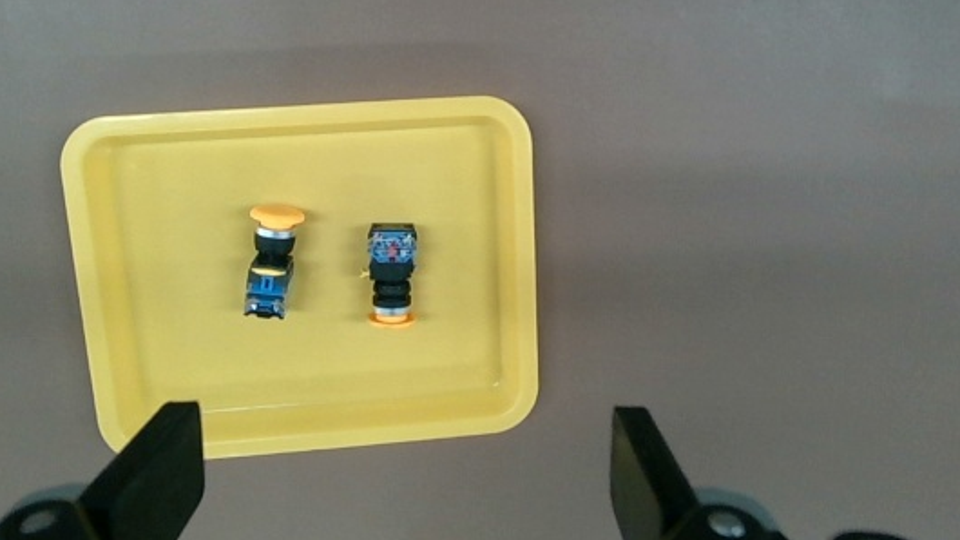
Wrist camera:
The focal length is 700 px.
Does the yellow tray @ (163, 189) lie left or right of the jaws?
left
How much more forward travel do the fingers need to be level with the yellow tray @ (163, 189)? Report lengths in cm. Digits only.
36.7
